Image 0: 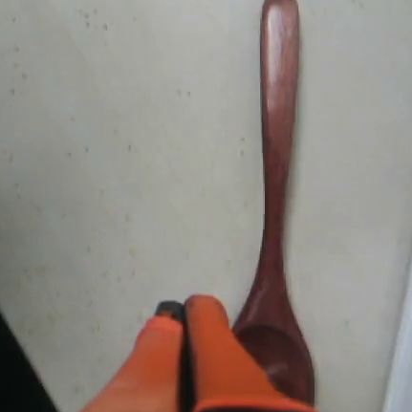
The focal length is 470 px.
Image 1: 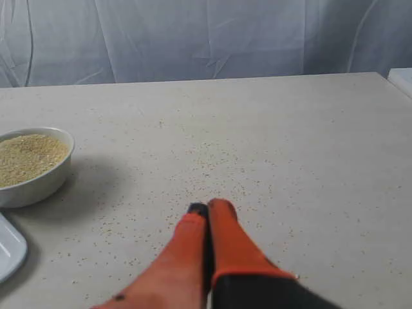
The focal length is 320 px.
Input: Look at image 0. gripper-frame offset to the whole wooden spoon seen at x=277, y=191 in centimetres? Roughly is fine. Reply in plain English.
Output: You'd move 4 centimeters to the right, 1 centimeter up and 9 centimeters forward.
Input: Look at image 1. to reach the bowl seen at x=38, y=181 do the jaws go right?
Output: No.
